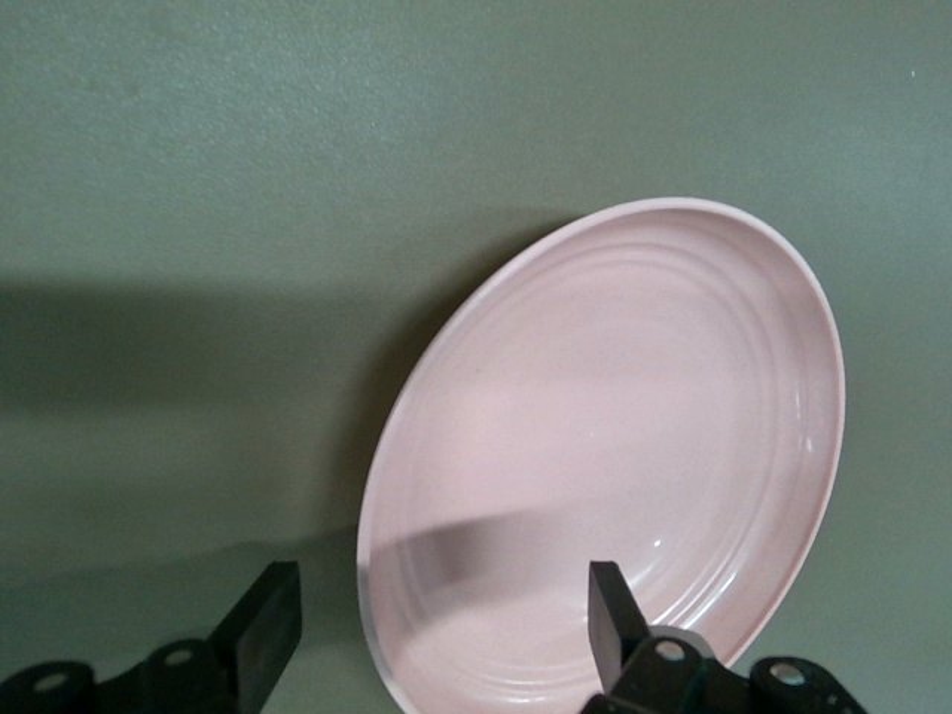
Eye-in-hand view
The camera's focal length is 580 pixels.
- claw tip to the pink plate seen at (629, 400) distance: 0.09 meters
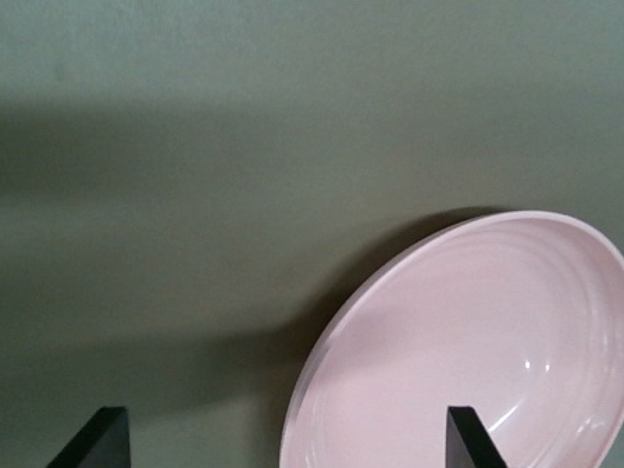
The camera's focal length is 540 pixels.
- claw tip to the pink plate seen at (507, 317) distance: 0.14 meters
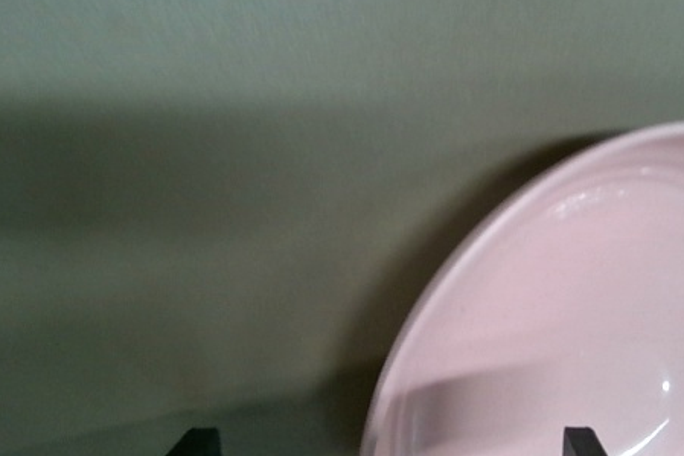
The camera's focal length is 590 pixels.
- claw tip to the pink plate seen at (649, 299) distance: 0.11 meters
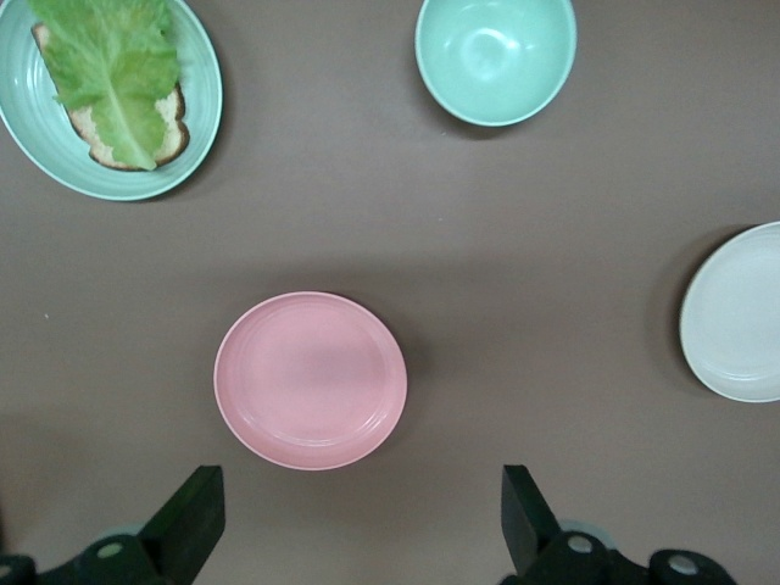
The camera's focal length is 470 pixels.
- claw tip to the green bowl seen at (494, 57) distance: 0.41 meters
